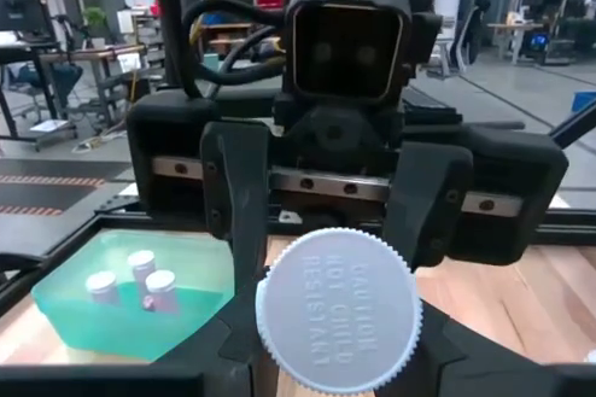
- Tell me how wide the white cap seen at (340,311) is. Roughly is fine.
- 3 cm.
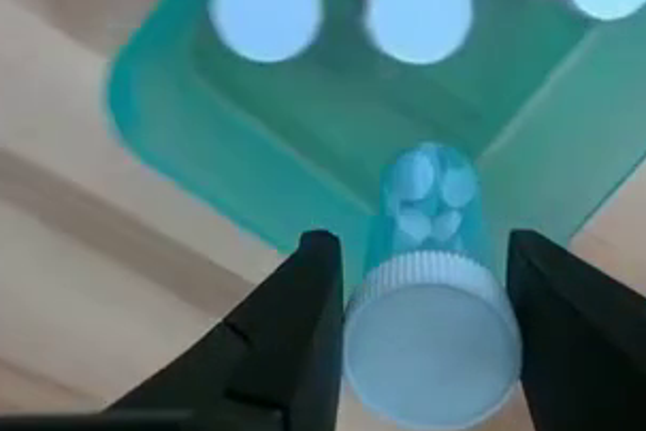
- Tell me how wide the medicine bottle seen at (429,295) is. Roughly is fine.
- 2 cm.
